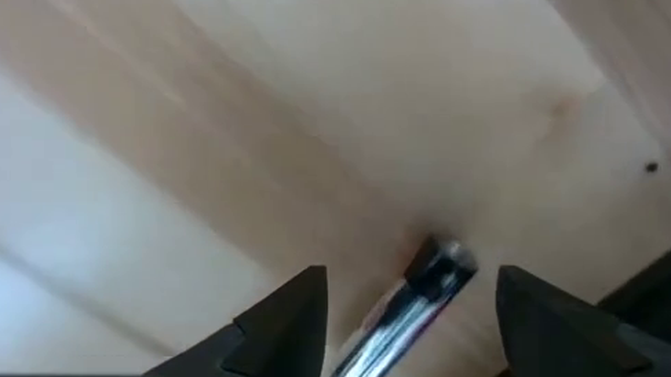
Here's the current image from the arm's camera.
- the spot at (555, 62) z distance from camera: 4 inches.
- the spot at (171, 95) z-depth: 4 inches.
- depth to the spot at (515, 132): 4 inches.
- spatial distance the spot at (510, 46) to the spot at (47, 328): 6 inches.
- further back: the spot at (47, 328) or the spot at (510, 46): The spot at (47, 328).
